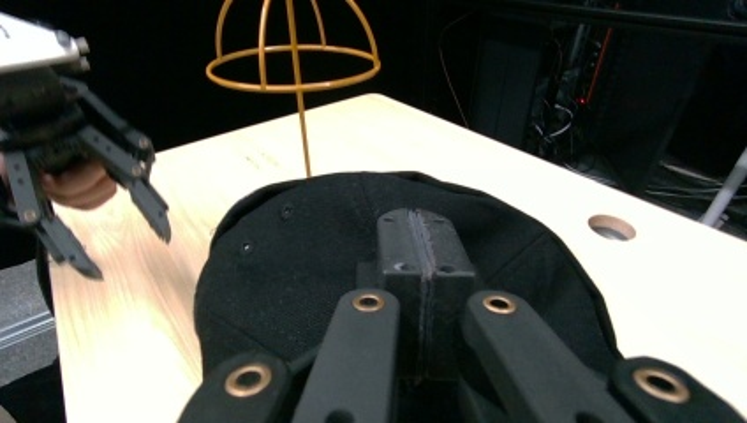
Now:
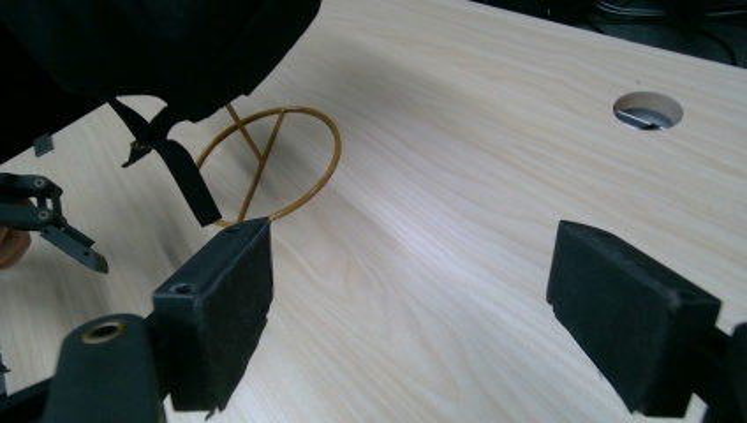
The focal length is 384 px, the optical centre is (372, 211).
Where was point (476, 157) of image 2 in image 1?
hidden
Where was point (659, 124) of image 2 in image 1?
[619, 239]
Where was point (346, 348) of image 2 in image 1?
hidden
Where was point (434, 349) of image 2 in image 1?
hidden
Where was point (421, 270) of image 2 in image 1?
hidden
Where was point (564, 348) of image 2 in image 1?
hidden
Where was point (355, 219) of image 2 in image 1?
hidden
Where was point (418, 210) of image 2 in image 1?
hidden
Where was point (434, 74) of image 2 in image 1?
[454, 179]
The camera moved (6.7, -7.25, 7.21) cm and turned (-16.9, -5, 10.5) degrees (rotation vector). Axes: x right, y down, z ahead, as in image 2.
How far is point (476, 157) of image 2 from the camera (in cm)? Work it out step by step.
Match in image 1: hidden, so can't triangulate
Depth ≈ 32.6 cm
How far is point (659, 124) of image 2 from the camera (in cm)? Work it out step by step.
Match in image 1: (619, 239)
Lens distortion: small
Corrected for the turn = (619, 239) rotated by (16.9, 5, -10.5) degrees = (671, 68)
Shift in y = 68 - 124 = -56 px
Pixels from centre = 68 - 211 = -143 px
Depth = (focal length · move down - pixels from centre · move ahead) / shift = (384 · (-7.25) - (-143) · 7.21) / (-56) = (-2784 - (-1031.03)) / (-56) = -1752.97 / (-56) = 31.3 cm
